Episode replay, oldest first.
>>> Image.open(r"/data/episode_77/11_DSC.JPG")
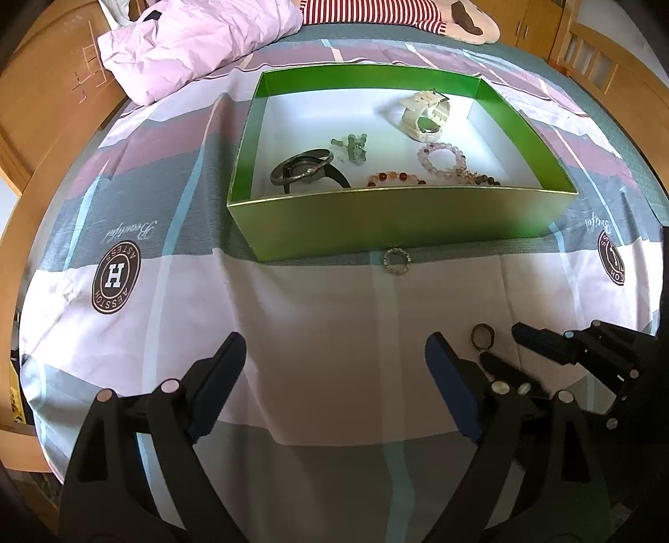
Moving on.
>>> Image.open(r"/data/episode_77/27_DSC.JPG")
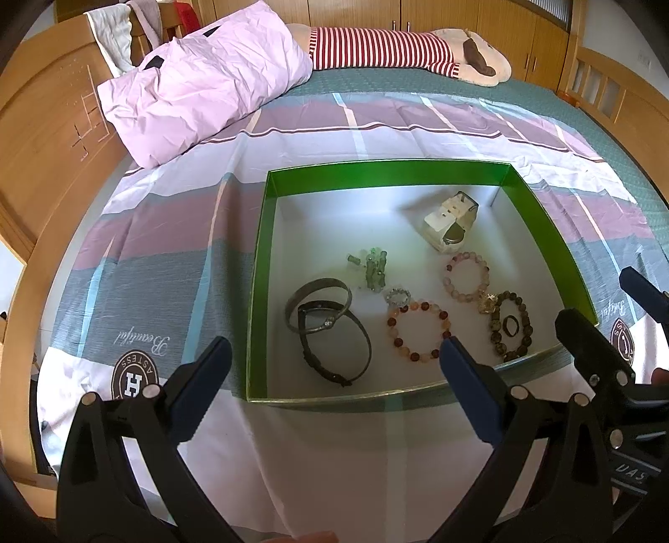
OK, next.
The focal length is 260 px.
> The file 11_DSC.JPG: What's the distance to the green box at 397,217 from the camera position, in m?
0.159 meters.
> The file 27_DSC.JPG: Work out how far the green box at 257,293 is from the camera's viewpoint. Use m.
0.173 meters.
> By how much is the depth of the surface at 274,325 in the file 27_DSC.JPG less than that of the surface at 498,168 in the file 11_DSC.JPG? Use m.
0.038 meters.
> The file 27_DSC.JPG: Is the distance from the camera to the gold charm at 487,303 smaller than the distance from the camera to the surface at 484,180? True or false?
True.
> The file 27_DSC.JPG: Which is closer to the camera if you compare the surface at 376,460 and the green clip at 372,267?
The surface at 376,460.
